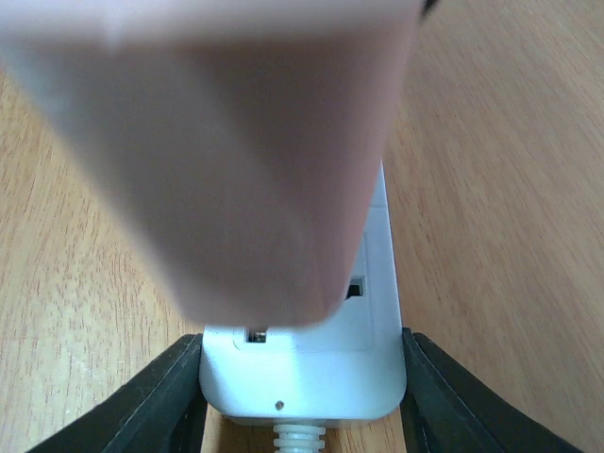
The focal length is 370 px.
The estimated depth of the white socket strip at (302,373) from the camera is 84 mm.
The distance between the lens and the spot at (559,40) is 216 mm.
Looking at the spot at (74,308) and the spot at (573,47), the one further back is the spot at (573,47).
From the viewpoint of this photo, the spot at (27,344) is 113 mm away.
